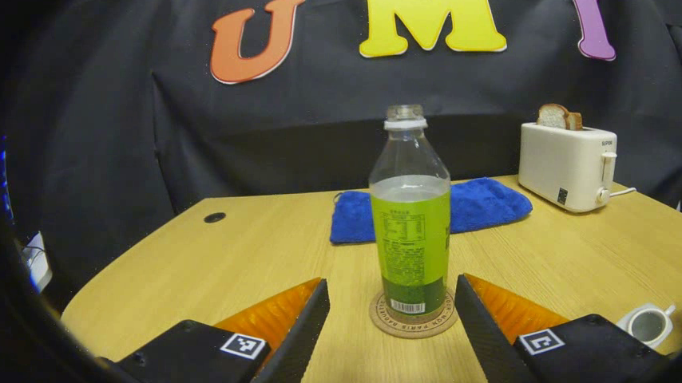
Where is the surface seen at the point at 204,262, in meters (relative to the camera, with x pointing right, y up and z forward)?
(-0.214, -0.121, 0.337)

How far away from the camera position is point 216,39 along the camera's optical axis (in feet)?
1.76

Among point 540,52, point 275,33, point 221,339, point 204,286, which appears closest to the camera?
point 221,339

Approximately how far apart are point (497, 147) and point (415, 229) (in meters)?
0.47

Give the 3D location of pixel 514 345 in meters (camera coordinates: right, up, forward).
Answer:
(0.060, -0.068, 0.061)

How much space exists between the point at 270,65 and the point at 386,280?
58.0cm

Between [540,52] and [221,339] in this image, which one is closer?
[221,339]

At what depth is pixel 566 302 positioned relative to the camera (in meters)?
0.15

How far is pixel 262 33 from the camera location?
0.51 meters

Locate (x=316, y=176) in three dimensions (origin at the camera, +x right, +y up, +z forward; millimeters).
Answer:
(-58, 38, 593)

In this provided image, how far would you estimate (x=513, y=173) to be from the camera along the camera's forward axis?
0.51 meters

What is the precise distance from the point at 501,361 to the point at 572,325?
0.03 meters

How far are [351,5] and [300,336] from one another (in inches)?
26.50

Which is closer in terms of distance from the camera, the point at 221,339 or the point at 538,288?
the point at 221,339

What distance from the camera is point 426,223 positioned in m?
0.15

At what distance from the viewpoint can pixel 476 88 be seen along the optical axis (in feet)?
1.48

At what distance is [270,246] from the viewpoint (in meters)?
0.37

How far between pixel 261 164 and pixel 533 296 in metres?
0.60

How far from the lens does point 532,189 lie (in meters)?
0.40

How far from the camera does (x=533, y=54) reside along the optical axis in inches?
14.90

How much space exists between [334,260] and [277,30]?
0.60m

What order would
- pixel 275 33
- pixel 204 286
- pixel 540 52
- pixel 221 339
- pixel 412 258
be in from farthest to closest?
1. pixel 275 33
2. pixel 540 52
3. pixel 204 286
4. pixel 412 258
5. pixel 221 339
